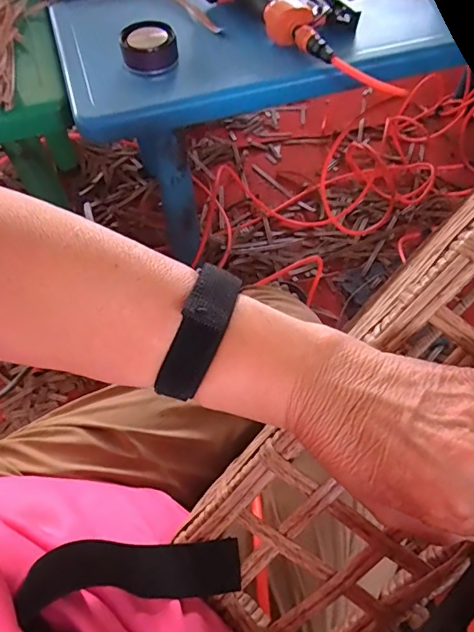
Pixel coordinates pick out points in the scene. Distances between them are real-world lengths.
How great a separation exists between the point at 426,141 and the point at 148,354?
1.304m

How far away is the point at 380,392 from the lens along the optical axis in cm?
21.5

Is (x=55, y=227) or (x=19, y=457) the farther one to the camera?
(x=19, y=457)

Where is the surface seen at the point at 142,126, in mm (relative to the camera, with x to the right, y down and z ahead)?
(-127, -253, 641)

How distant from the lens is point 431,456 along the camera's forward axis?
0.629 ft

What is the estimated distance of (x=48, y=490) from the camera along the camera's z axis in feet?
1.099

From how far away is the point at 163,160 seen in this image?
755 mm

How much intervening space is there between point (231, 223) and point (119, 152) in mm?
371

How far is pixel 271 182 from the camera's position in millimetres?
1226

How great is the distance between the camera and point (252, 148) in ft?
4.203

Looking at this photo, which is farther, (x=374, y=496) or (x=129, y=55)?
(x=129, y=55)

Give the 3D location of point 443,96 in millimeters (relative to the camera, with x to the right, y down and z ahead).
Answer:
(594, -630, 1350)

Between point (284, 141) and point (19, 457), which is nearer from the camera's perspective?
point (19, 457)

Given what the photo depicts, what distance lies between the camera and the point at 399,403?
8.22 inches

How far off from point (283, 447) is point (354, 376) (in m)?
0.078

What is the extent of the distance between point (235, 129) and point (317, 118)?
0.238m

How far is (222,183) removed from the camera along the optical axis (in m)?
1.225

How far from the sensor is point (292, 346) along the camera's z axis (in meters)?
0.231

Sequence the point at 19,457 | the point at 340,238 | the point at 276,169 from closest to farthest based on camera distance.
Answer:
1. the point at 19,457
2. the point at 340,238
3. the point at 276,169

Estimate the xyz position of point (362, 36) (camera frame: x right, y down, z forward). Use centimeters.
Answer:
(18.5, -41.2, 70.2)

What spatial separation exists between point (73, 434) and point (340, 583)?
24.9 centimetres

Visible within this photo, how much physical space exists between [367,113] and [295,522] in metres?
1.289

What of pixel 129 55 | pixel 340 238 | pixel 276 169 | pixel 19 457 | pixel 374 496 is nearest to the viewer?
pixel 374 496
